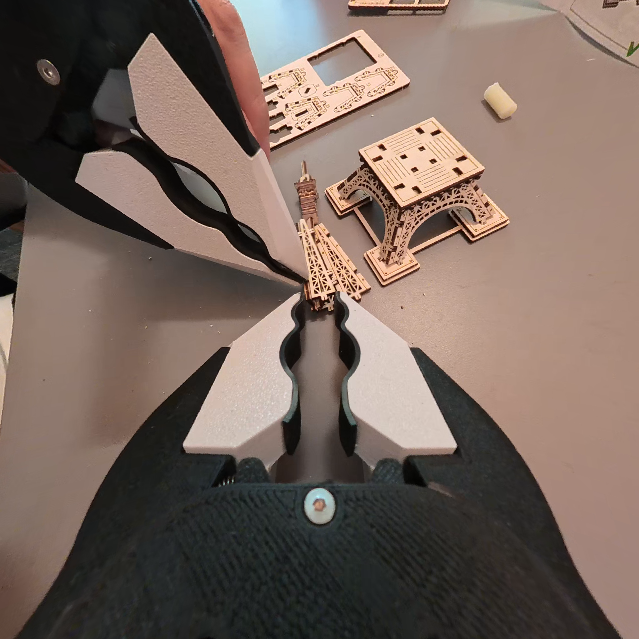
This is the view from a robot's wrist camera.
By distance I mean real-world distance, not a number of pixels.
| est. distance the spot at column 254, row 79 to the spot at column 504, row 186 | 6 inches |
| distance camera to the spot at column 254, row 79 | 5 inches |
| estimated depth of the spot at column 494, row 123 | 7 inches |
